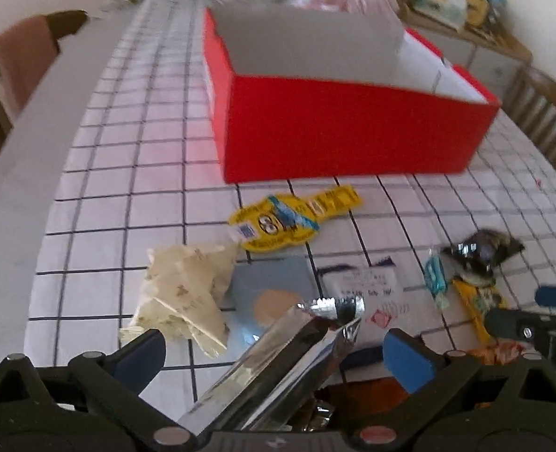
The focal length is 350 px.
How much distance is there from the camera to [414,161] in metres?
0.331

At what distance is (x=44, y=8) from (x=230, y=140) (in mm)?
1031

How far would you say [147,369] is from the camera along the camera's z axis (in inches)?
4.30

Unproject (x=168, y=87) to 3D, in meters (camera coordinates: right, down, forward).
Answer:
(-0.137, -0.176, 0.404)

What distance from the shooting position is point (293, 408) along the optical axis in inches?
5.96

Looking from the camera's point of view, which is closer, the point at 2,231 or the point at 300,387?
the point at 300,387

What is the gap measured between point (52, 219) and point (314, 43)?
367 mm

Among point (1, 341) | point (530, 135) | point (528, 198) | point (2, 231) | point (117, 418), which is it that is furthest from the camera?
point (530, 135)

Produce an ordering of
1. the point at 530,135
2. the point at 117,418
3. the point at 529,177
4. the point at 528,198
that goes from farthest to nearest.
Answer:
the point at 530,135, the point at 529,177, the point at 528,198, the point at 117,418

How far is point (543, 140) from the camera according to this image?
928mm

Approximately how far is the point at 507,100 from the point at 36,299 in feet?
4.583

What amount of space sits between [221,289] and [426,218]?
210mm

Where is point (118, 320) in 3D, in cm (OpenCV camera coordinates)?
(-10.6, 6.1, 20.9)

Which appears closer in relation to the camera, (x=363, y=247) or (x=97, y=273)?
(x=97, y=273)

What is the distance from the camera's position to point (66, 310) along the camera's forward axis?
0.673 ft

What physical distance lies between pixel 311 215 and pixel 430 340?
0.438 feet

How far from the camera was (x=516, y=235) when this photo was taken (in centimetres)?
32.1

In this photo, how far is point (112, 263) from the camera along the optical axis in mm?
235

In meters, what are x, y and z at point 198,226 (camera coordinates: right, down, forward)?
(-0.062, 0.000, 0.269)

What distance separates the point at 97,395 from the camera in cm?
6.7

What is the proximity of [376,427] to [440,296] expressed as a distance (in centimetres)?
22.4

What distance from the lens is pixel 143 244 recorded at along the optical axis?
25.1cm
